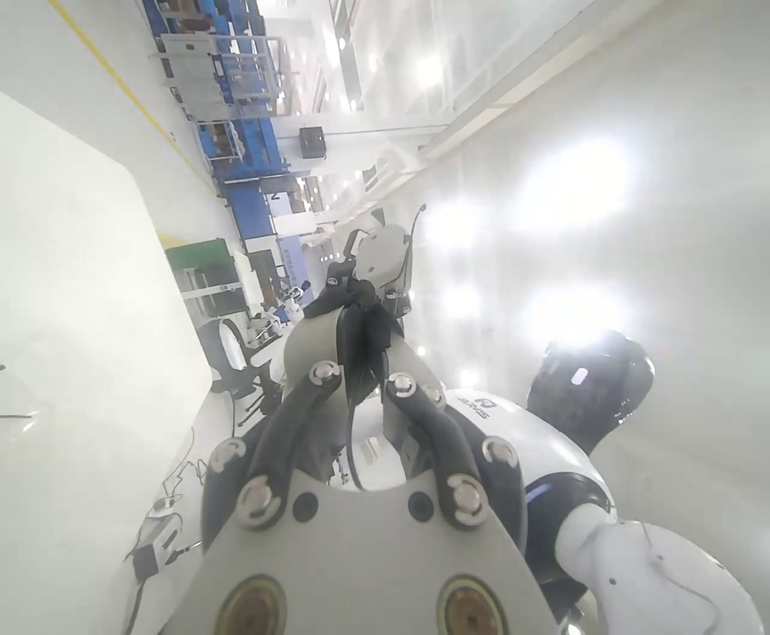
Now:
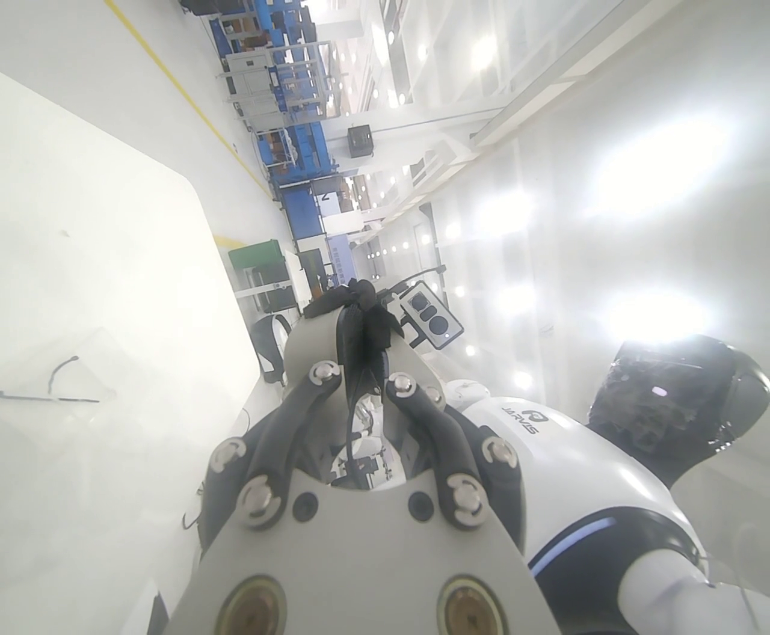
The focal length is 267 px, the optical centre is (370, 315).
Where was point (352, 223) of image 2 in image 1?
[305, 224]
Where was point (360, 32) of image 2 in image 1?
[311, 33]
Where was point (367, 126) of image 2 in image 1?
[319, 128]
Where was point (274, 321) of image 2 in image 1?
[221, 326]
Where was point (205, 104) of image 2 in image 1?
[136, 85]
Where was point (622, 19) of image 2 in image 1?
[542, 60]
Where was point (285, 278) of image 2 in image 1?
[234, 279]
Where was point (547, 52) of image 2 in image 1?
[483, 79]
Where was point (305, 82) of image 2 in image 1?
[253, 75]
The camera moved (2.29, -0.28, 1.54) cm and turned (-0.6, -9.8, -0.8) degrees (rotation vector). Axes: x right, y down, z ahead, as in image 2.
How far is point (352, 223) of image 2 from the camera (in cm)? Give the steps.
Same point in image 1: (305, 224)
Lens distortion: small
Without the rotation = (305, 224) rotated by (0.6, 9.8, 0.8) degrees = (353, 223)
Disparity in x = 353 − 352 = 1 px, too small to triangulate
Depth ≈ 636.9 cm
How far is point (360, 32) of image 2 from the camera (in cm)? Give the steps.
Same point in image 1: (311, 33)
Lens distortion: small
Without the rotation = (311, 33) rotated by (0.6, 9.8, 0.8) degrees = (361, 33)
Disparity in x = 361 − 360 = 1 px, too small to triangulate
Depth ≈ 473.2 cm
